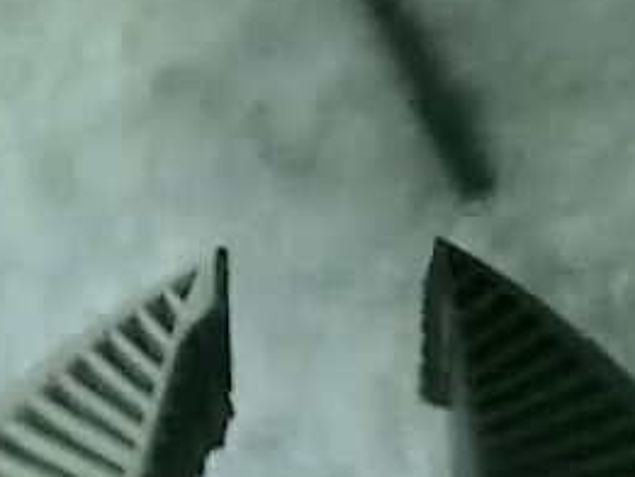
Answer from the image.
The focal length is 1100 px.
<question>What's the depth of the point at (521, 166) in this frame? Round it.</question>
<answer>0.14 meters.</answer>
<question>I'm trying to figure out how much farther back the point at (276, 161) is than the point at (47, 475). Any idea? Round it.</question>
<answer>0.05 meters.</answer>
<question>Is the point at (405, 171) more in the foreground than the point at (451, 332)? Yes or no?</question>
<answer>No.</answer>
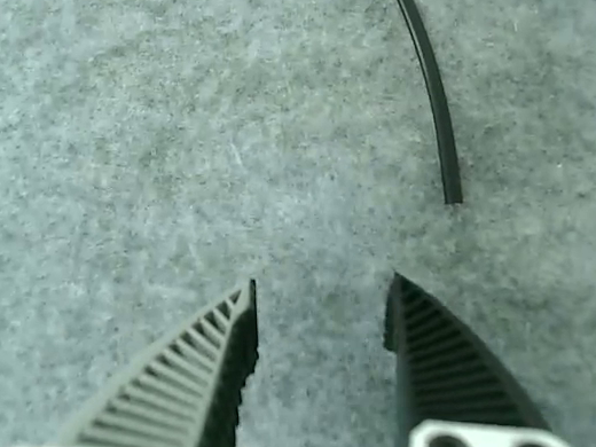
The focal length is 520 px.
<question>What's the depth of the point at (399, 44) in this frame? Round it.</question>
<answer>0.18 meters.</answer>
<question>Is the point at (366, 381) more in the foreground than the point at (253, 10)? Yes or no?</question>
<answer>Yes.</answer>
